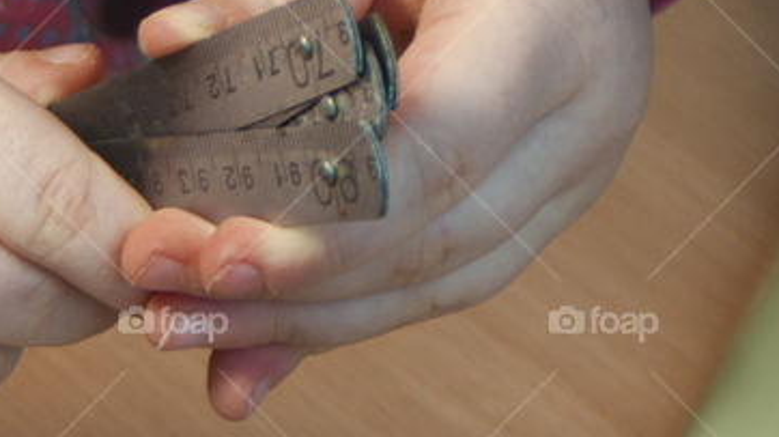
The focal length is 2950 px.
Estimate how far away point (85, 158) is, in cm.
52.4
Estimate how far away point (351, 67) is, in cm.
46.2
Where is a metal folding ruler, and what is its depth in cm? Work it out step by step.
Pixel: (255, 119)
Edge pixels: (69, 128), (392, 97)
Size in the image = √((392 - 69)² + (128 - 97)²) = 324 px
Real size ≈ 5.4 cm
Depth = focal length · real size / size in the image = 2950 · 5.4 / 324 = 49.2 cm
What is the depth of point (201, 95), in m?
0.508
